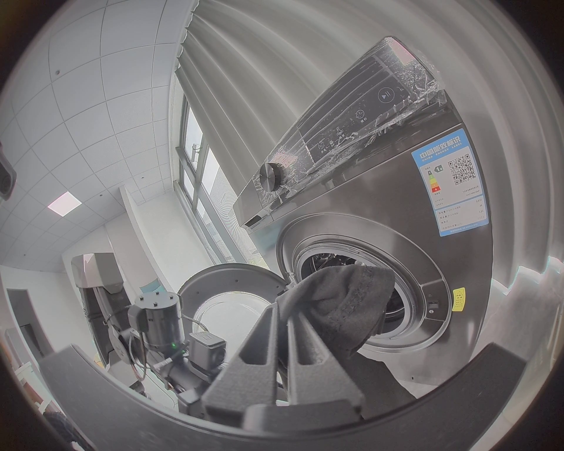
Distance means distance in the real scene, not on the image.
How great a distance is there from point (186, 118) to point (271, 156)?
2.657m

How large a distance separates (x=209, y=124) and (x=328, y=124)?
1328 millimetres

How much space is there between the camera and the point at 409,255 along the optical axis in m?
0.182

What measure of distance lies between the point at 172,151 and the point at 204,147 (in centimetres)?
124.1

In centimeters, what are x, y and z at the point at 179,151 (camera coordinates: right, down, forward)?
(-196.4, -141.5, 241.2)

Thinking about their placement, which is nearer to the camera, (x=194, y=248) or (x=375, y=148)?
(x=375, y=148)

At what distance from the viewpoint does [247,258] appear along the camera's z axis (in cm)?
277.3

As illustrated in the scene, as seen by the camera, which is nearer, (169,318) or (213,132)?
(169,318)

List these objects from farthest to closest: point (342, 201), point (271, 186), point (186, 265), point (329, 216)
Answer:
1. point (186, 265)
2. point (271, 186)
3. point (329, 216)
4. point (342, 201)

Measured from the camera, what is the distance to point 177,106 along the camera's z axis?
1.613 metres

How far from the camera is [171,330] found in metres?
0.130

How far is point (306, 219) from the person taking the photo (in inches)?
11.78

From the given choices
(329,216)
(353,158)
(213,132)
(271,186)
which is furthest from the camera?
(213,132)

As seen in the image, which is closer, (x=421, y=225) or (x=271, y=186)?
(x=421, y=225)

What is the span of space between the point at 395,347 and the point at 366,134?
0.491m

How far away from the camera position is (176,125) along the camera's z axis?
6.380ft

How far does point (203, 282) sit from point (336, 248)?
383 mm

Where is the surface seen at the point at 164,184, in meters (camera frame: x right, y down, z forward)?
(-2.885, -1.004, 3.079)

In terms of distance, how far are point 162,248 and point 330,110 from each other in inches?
159.94

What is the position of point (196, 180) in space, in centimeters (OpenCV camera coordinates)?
(-162.4, -84.4, 259.0)

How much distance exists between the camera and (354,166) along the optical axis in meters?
0.181

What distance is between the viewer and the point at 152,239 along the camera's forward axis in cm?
287.9

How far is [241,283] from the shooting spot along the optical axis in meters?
0.433
